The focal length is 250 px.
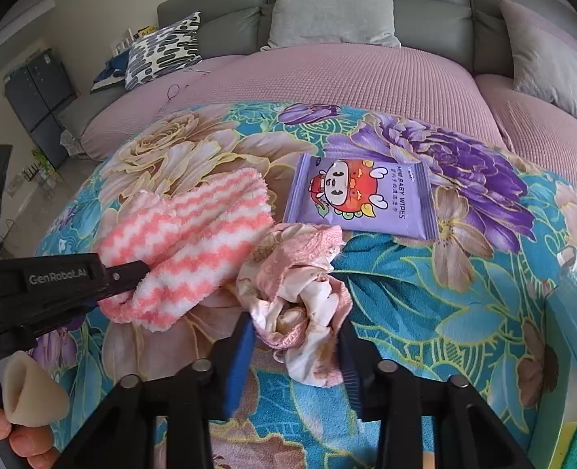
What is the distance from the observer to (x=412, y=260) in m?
0.143

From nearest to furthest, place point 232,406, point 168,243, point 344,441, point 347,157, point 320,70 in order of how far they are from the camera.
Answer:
point 232,406, point 344,441, point 168,243, point 347,157, point 320,70

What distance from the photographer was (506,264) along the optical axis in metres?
0.123

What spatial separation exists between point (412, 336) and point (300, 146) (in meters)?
0.192

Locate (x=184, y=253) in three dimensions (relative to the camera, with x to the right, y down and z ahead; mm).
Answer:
(-65, 11, 146)

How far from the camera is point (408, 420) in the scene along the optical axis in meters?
0.047

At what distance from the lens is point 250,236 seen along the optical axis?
150 millimetres

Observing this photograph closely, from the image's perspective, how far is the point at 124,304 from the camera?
138 mm

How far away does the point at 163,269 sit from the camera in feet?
0.463

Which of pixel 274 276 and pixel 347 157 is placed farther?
pixel 347 157

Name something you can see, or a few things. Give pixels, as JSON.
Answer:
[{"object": "cloth", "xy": [190, 235]}]

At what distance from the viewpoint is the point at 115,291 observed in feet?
0.411

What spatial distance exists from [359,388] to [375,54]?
59.6cm

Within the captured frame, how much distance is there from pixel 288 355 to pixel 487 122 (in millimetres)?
417

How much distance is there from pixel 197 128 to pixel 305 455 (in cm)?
36.7

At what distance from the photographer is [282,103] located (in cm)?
32.0

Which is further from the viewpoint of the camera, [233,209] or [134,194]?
[134,194]

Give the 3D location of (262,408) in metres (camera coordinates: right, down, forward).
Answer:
(-0.014, 0.091, 0.108)
